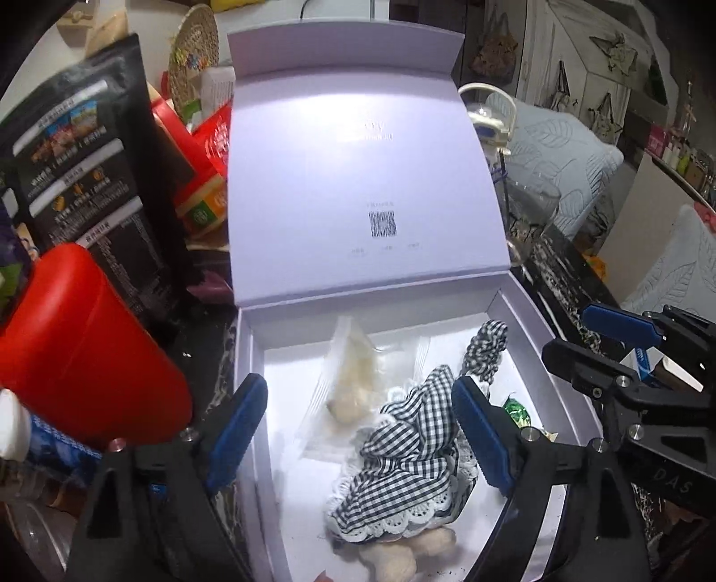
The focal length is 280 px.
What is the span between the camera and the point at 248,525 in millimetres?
93

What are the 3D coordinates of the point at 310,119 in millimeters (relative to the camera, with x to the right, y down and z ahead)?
(-37, -150, 187)

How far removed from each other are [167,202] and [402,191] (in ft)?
0.605

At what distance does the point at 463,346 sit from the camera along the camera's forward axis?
0.224 m

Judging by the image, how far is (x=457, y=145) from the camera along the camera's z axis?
204 millimetres

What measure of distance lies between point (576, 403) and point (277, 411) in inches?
8.69

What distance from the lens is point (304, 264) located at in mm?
185

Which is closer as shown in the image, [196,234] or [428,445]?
[428,445]

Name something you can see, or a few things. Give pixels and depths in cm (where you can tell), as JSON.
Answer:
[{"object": "green snack packet", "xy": [517, 410], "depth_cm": 17.1}, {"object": "black pouch", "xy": [94, 179]}, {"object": "gingham scrunchie", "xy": [486, 349], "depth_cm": 19.1}, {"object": "black-and-white gingham dress", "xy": [403, 452], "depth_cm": 12.1}, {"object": "open lilac gift box", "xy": [251, 358], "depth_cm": 17.9}, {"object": "red canister", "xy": [81, 349]}]

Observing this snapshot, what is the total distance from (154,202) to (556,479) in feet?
0.884

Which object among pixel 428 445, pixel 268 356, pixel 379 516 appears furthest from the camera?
pixel 268 356

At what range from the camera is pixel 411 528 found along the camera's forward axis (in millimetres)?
96

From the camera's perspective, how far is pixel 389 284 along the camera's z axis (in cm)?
19.4

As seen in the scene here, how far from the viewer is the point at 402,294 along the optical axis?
7.92 inches

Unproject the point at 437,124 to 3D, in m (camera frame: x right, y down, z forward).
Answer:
(0.073, -0.160, 0.202)

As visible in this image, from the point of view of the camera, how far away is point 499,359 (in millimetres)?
203

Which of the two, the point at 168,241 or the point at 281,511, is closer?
the point at 281,511

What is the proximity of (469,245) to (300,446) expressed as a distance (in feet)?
0.645
